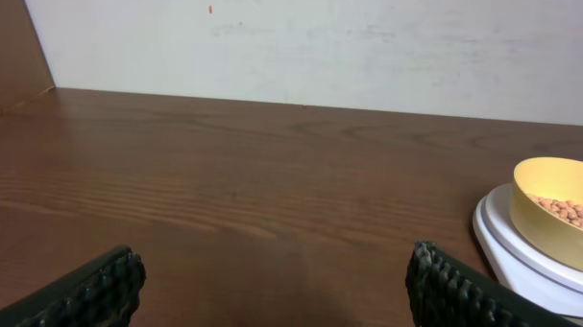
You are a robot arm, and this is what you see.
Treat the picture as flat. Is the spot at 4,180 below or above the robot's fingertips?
above

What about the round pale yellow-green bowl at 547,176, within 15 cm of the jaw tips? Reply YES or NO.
NO

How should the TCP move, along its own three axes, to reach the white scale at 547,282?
right by 22.4 cm, down by 13.6 cm, forward by 11.4 cm

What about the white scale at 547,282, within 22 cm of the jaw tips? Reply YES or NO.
NO

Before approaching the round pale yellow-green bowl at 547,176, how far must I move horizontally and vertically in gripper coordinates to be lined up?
right by 26.9 cm, down by 8.3 cm

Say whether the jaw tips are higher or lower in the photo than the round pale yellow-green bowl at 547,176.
lower

